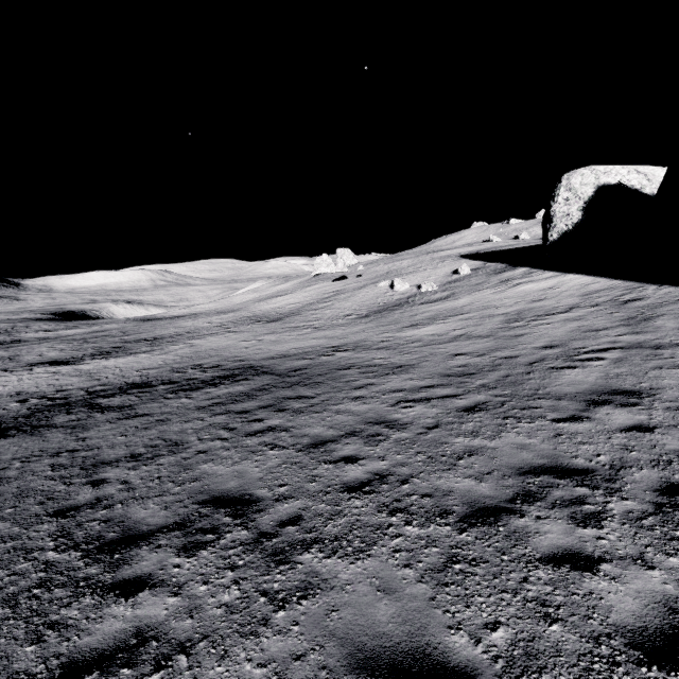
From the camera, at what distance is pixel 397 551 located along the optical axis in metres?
4.67

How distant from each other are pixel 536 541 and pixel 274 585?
3499 mm

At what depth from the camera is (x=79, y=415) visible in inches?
543

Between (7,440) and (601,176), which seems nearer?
(7,440)

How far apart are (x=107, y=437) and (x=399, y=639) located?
10738 mm

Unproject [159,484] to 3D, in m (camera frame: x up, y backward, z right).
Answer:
(-3.15, -7.38, -3.91)

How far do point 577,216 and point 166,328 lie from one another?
50.3m

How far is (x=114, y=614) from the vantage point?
4258 millimetres

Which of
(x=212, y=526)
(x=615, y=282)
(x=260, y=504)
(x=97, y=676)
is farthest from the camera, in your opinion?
(x=615, y=282)

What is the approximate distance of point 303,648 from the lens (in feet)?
11.7

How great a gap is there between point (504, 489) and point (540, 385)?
16.7ft

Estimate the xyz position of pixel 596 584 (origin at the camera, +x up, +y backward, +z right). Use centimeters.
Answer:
(-277, -384, 291)

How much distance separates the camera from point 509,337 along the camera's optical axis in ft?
48.8

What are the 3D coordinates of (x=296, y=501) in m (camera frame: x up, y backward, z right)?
(-2.91, -6.10, -0.77)

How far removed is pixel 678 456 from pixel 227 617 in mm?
7444

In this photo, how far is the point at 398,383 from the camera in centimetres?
1177

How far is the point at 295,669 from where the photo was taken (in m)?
3.38

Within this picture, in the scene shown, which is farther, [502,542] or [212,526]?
[212,526]

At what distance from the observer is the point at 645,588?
3.73 metres

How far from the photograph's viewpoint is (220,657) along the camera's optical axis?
3.59m

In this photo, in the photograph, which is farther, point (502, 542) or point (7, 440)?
point (7, 440)

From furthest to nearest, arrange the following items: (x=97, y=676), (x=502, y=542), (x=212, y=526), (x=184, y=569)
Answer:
(x=212, y=526), (x=184, y=569), (x=502, y=542), (x=97, y=676)

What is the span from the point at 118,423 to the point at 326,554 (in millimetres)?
10527
